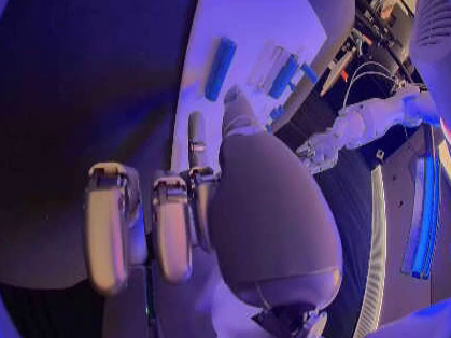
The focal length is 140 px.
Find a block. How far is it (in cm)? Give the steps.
Position in the image: (220, 68)
Opposite edges: (207, 98), (230, 39)
Apparent size = √((230 - 207)² + (98 - 39)²) = 63 px
Real size ≈ 4.9 cm
Distance from the camera = focal length · real size / apparent size = 140 · 4.9 / 63 = 10.9 cm
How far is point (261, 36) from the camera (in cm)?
13.8
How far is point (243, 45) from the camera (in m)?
0.13
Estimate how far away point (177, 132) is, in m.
0.16
